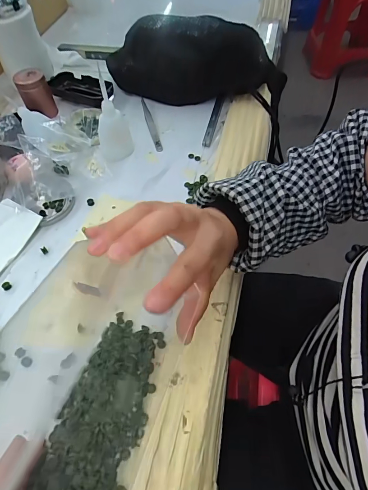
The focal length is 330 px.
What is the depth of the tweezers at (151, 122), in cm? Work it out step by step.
Opposite edges: (142, 98), (160, 152)
Actual span across the line of sight ≈ 8.9 cm
Span in pixels = √((160 - 142)² + (152 - 98)²) = 57 px
Depth = focal length · actual span / span in pixels = 330 · 8.9 / 57 = 51.5 cm
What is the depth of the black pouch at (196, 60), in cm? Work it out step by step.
Opposite edges: (107, 69), (285, 74)
Actual span across the line of sight ≈ 28.5 cm
Span in pixels = √((285 - 107)² + (74 - 69)²) = 178 px
Depth = focal length · actual span / span in pixels = 330 · 28.5 / 178 = 52.8 cm
